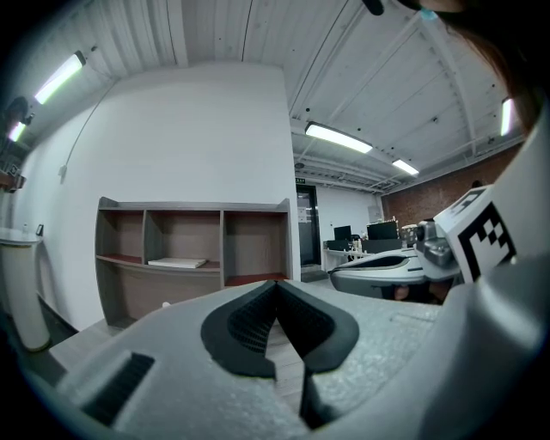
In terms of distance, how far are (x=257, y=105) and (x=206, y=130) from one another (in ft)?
1.305

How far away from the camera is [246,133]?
0.654 metres

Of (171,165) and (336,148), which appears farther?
(336,148)

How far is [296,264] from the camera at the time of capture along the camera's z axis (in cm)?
60.7

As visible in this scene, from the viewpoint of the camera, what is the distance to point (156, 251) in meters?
0.418

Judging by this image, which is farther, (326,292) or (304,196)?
(304,196)

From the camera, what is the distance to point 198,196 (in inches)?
21.44

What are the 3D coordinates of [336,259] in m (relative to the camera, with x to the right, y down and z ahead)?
(1.808, 1.220, 3.554)

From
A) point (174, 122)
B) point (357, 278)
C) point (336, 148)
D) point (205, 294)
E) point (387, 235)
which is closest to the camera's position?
point (357, 278)

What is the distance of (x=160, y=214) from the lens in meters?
0.430

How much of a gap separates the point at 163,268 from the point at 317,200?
3801 millimetres

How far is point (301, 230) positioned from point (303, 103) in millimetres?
2950

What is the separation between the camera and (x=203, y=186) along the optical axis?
555mm

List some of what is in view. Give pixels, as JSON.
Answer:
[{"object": "hutch", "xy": [193, 259]}]

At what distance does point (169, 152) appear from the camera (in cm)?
52.8

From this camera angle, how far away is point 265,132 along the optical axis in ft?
2.261

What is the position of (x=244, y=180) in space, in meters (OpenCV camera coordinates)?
(-0.151, -0.182, 0.610)

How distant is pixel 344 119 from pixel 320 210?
246.1 centimetres
